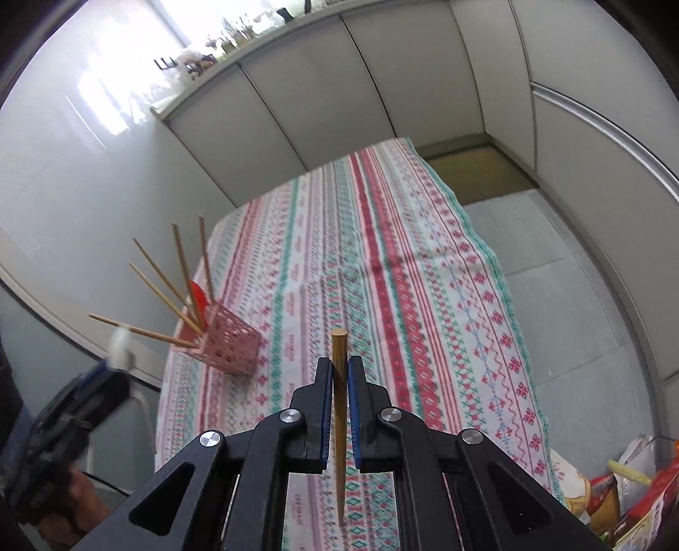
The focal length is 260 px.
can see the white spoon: No.
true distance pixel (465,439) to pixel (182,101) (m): 1.216
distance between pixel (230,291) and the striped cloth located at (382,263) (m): 0.313
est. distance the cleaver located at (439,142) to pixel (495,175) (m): Can't see any cleaver.
